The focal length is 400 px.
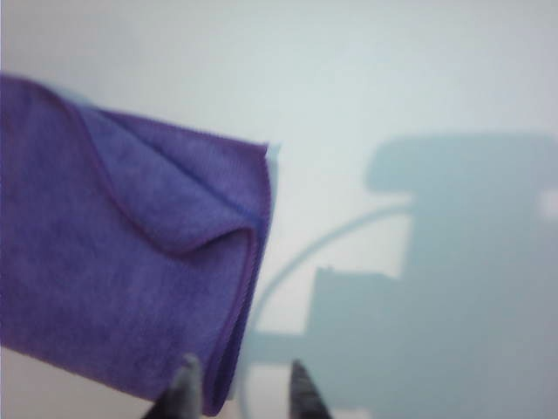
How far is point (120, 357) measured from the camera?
0.215 m

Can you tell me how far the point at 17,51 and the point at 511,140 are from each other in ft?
0.960

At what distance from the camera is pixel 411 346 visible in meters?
0.186

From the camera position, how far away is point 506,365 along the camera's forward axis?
0.583 ft

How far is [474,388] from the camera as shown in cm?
17.9

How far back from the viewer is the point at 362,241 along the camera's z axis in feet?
0.642

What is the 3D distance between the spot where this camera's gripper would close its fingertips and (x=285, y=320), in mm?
106

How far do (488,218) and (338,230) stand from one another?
0.069 m

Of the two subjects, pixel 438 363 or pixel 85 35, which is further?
pixel 85 35

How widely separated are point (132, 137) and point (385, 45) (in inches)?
5.79

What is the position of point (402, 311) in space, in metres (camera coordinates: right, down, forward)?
(0.056, 0.049, 0.189)

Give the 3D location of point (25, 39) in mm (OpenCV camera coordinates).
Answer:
(-165, -108, 253)

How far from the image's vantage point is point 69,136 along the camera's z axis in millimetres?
235

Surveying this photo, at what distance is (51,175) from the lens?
23.5cm

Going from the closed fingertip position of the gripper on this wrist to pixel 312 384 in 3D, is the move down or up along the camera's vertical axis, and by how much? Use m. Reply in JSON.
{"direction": "down", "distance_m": 0.049}

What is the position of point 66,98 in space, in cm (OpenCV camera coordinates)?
(-13.1, -6.6, 24.1)

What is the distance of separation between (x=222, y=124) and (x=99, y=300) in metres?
0.119

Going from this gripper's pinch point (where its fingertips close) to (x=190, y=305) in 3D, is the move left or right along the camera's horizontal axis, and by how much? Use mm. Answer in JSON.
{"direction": "left", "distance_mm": 40}

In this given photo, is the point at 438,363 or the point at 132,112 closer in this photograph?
the point at 438,363

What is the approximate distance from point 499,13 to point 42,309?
28.8 centimetres

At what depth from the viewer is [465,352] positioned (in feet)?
0.596

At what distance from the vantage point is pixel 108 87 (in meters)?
0.235

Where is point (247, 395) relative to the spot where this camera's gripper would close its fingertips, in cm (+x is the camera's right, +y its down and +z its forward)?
(-1.0, 5.7, 10.4)

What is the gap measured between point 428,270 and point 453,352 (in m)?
0.038

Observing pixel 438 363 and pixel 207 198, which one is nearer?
pixel 438 363
